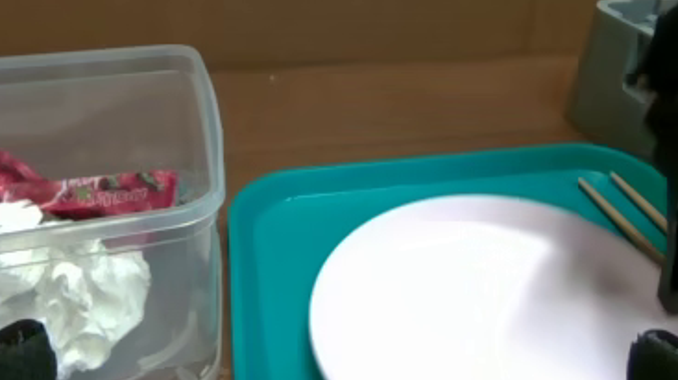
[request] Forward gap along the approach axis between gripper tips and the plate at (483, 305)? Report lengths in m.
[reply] 0.180 metres
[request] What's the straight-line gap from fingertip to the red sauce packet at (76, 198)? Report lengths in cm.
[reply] 29.0 centimetres
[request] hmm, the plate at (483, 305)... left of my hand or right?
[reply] right
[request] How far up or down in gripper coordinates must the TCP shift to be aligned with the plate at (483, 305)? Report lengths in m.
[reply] 0.148 metres down
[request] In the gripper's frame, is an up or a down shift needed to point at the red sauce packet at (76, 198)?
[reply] down
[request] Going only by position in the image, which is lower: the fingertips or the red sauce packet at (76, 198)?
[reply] the fingertips
